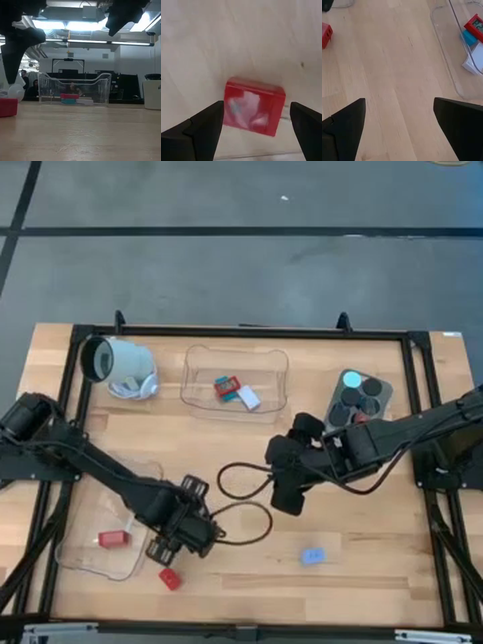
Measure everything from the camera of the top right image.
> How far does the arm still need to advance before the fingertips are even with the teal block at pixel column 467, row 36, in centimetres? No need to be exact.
Roughly 24 centimetres.
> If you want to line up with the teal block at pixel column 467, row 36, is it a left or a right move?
Right.
